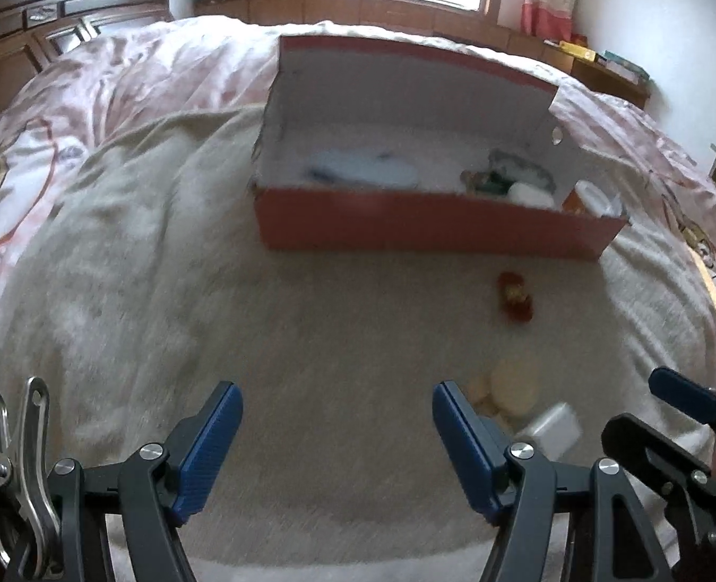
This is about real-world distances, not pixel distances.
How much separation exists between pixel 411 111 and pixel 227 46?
36.3 centimetres

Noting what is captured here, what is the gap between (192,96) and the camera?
30.8cm

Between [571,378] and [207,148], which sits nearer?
[571,378]

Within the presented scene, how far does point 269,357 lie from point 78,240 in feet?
0.53

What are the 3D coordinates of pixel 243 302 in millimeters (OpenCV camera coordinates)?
(-62, 6, 170)

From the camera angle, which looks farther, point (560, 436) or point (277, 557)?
point (560, 436)

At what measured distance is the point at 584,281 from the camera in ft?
0.69

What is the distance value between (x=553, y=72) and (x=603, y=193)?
128.9cm

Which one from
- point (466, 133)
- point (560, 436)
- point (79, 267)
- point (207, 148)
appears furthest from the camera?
point (466, 133)

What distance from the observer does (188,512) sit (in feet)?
0.19

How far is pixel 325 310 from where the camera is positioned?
174 mm

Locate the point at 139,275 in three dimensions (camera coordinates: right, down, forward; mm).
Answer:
(-131, -10, 164)

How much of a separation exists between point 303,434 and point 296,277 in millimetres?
87

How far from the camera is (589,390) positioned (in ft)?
0.53

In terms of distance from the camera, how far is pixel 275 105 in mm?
220

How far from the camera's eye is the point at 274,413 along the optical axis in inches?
5.54

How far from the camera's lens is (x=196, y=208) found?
20.2cm

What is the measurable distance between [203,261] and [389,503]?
16.5 centimetres

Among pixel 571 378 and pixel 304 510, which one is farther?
pixel 571 378

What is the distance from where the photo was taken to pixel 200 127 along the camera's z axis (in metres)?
0.27

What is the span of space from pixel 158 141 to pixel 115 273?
166 millimetres

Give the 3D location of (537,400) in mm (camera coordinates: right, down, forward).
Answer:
(102, 60, 156)

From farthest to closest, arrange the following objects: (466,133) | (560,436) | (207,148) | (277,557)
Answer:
(466,133) → (207,148) → (560,436) → (277,557)
